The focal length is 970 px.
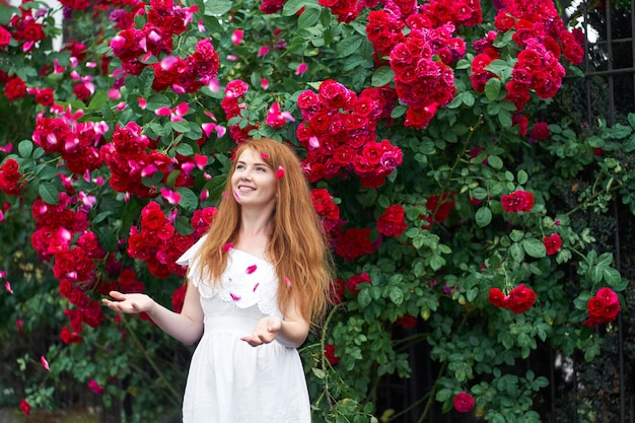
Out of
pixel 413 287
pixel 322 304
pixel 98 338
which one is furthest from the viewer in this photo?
pixel 98 338

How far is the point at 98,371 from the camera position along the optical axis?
5004mm

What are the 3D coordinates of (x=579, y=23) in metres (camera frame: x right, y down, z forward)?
(1.02, -0.73, 3.76)

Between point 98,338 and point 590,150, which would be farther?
point 98,338

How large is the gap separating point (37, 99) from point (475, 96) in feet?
6.28

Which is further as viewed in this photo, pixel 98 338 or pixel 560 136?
pixel 98 338

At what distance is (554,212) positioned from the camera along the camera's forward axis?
3.75 metres

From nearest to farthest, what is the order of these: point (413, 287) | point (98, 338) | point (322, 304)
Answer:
1. point (322, 304)
2. point (413, 287)
3. point (98, 338)

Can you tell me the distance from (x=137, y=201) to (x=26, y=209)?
1798 mm

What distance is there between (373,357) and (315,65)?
1.14 meters

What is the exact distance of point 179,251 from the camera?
10.6 ft

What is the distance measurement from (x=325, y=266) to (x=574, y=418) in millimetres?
1340

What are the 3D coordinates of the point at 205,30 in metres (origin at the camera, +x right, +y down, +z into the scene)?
(-0.41, -0.66, 3.54)

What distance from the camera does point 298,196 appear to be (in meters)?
2.87

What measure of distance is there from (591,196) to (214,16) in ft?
5.05

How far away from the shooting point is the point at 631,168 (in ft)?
11.5

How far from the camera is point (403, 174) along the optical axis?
3605 mm

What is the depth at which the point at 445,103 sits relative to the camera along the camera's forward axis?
3270 mm

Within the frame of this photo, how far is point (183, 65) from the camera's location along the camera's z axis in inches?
127

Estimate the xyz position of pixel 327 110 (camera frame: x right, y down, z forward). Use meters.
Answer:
(0.03, -0.33, 3.17)

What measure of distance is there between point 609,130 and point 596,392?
0.98 metres

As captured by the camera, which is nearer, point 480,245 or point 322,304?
point 322,304

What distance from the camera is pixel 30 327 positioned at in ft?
17.2
